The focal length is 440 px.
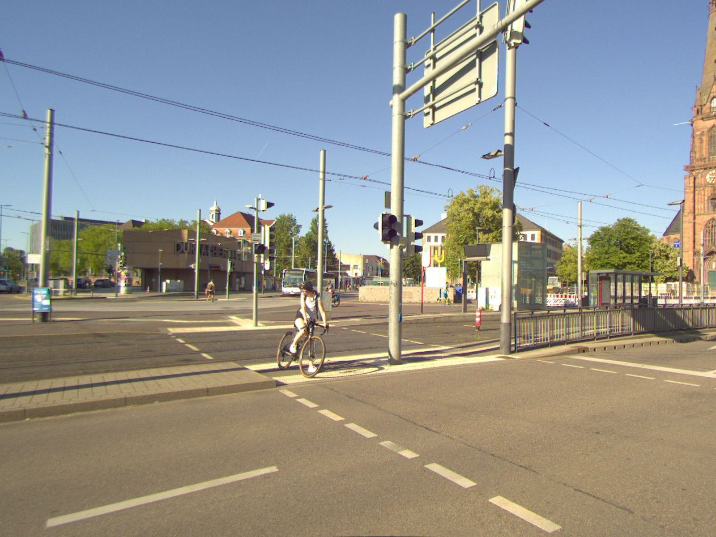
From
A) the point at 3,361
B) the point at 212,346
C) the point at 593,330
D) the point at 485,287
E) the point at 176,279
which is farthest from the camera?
the point at 176,279

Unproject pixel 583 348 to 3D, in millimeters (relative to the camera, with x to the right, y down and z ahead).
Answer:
(5798, 1987, 10974)

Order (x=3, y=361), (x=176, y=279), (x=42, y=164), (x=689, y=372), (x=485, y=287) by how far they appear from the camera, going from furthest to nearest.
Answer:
1. (x=176, y=279)
2. (x=485, y=287)
3. (x=42, y=164)
4. (x=3, y=361)
5. (x=689, y=372)

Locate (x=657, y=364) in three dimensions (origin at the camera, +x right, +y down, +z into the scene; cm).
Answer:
(607, 188, 854)

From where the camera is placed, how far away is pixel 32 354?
982 centimetres

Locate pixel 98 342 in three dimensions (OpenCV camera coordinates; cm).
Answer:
(-665, 182, 1177)

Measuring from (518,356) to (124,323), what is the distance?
41.4 feet

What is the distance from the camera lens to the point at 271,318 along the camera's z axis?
1825 cm

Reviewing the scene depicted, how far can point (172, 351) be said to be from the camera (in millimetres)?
10399

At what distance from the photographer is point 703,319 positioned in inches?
648

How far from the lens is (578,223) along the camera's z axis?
29813mm

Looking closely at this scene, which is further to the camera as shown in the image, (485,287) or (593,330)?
(485,287)

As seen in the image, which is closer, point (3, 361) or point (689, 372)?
point (689, 372)

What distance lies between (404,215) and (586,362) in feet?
15.5

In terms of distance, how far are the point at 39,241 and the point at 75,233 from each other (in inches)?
1024

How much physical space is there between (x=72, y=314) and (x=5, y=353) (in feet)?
31.8

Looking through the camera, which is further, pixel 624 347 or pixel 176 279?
pixel 176 279

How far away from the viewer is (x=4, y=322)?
50.5 feet

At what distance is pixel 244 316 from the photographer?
60.6 feet

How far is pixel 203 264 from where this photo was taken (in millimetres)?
60516

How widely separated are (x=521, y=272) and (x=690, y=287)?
36155 millimetres

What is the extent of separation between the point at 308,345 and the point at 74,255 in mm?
39409

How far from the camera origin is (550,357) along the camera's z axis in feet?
30.9
